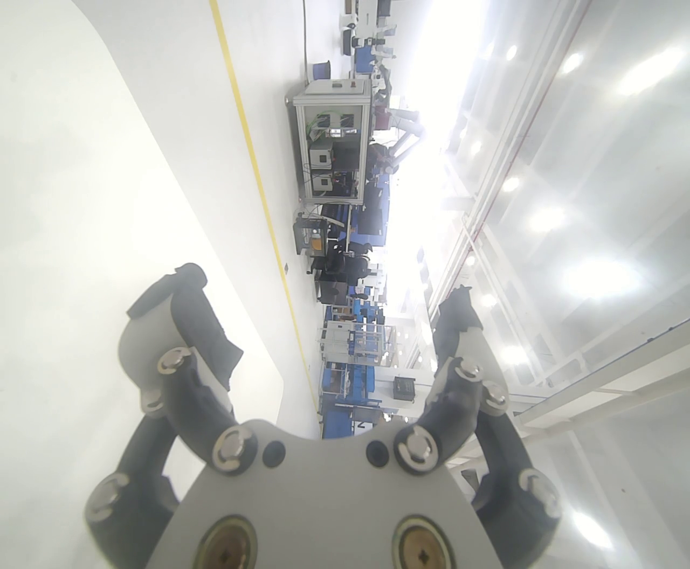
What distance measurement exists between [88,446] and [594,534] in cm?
627.0

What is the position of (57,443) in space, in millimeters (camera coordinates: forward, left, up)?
(212, 242, -141)

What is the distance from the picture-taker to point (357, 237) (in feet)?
12.404

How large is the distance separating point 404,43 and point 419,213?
312.8cm

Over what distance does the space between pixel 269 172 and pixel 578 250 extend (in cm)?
490.2

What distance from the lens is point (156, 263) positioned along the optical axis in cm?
31.1

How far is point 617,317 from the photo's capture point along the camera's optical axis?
3.500 meters

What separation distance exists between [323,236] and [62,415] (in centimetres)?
307.4

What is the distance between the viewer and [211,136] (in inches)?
56.38

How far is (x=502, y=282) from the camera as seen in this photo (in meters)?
5.374

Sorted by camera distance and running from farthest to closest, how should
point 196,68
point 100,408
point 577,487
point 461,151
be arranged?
point 461,151 → point 577,487 → point 196,68 → point 100,408

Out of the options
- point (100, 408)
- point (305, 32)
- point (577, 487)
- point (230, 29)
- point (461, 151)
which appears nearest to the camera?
point (100, 408)

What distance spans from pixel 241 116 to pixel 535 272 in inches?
217.08

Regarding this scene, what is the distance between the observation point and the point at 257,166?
199.5cm

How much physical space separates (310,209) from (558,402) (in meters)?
5.380

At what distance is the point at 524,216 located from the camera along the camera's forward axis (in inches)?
189.62

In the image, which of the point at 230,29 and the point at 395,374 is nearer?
the point at 230,29

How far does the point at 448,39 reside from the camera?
4.255m

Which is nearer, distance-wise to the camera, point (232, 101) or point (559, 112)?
point (232, 101)

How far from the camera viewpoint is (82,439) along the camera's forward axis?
9.13 inches

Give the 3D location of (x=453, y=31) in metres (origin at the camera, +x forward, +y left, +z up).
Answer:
(4.207, -2.129, 4.395)

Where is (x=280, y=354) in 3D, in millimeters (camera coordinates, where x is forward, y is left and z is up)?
(2822, 610, -840)

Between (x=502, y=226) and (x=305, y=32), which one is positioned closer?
(x=305, y=32)
